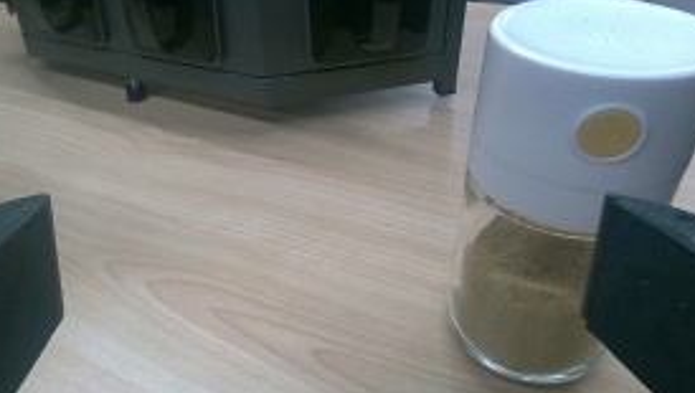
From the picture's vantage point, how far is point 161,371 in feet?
0.712

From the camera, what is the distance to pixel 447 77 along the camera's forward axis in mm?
411

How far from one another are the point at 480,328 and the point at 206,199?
0.547 feet

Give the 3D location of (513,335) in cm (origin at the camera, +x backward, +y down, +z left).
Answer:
(-20.9, 5.0, -5.8)

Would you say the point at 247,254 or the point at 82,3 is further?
the point at 82,3

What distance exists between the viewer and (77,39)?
0.413 meters

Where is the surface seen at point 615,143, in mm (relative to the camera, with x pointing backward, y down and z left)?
(-158, -14, -71)

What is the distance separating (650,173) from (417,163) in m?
0.194

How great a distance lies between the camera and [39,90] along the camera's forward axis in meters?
0.423

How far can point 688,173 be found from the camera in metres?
0.350

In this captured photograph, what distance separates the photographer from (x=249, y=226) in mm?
294

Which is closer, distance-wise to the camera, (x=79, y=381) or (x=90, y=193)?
(x=79, y=381)

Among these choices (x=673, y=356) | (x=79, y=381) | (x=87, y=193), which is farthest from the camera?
(x=87, y=193)

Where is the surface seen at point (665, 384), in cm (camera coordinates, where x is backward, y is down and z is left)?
(-8.9, 2.7, -4.6)

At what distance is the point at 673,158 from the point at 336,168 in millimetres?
203

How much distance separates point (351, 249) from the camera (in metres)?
0.284

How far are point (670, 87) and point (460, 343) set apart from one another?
13.0 centimetres

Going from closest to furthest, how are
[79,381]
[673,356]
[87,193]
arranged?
[673,356] < [79,381] < [87,193]

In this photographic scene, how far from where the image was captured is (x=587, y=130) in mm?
157

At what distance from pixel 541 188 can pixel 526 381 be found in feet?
0.286

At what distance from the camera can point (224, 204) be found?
12.16 inches
